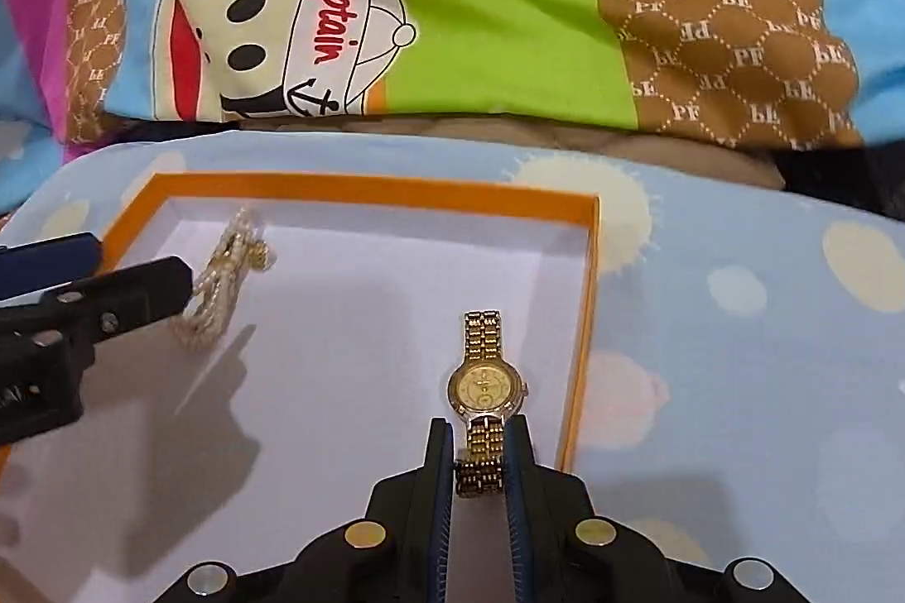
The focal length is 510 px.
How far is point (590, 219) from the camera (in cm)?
17.5
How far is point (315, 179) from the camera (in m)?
0.19
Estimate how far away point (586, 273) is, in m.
0.18
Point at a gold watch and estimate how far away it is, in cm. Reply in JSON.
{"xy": [485, 390], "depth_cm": 15.7}
